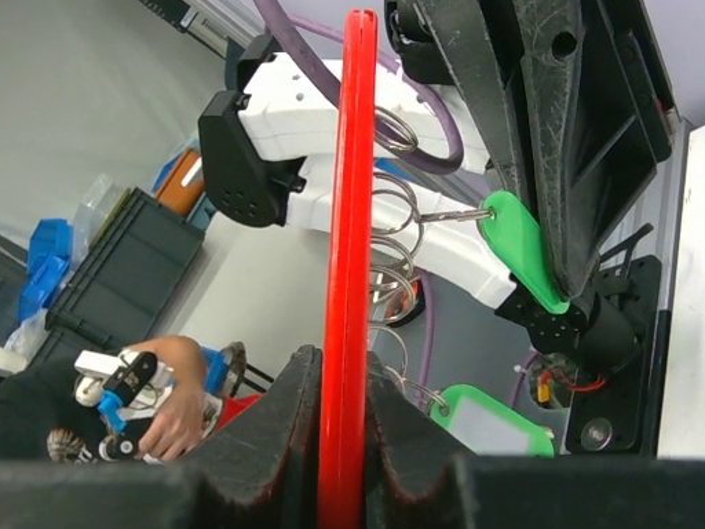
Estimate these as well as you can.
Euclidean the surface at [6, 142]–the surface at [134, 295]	94 centimeters.
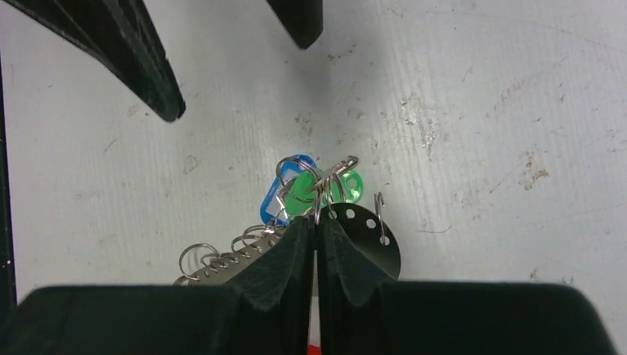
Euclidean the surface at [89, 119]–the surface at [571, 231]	32 centimeters.
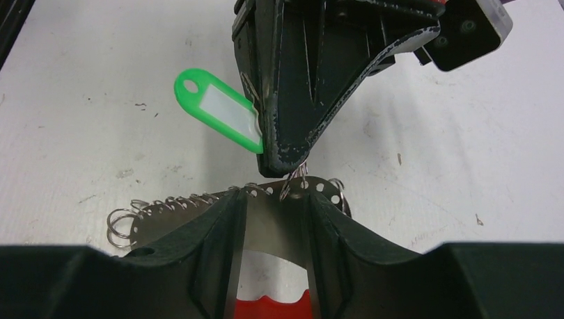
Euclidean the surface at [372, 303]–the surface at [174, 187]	20 centimeters.
